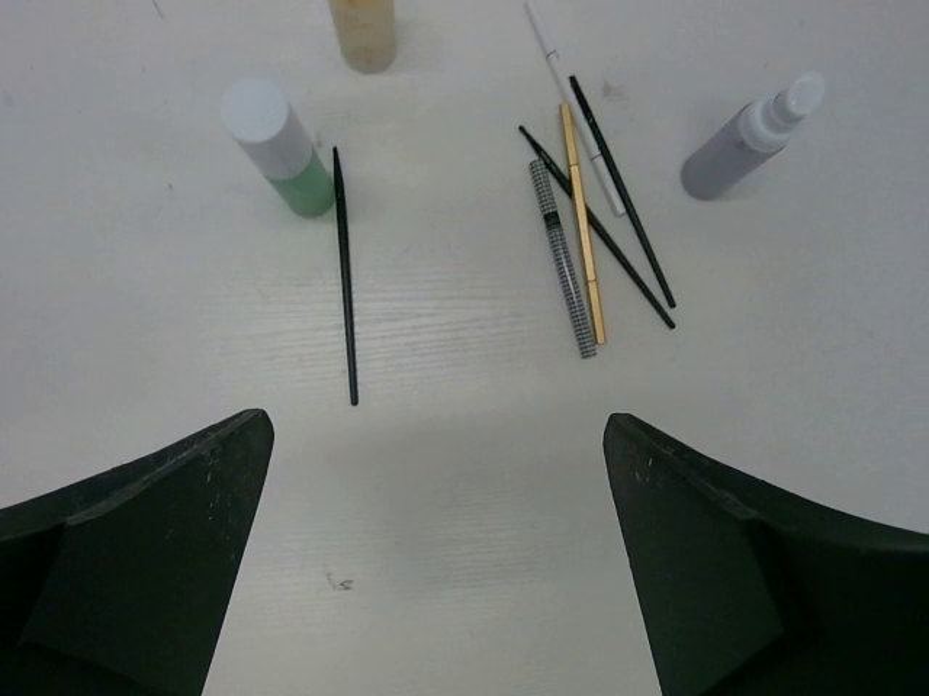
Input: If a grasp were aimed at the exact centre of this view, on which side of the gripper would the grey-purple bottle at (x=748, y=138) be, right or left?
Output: right
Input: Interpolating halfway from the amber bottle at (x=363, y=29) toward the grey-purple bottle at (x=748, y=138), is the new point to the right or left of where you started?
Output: right
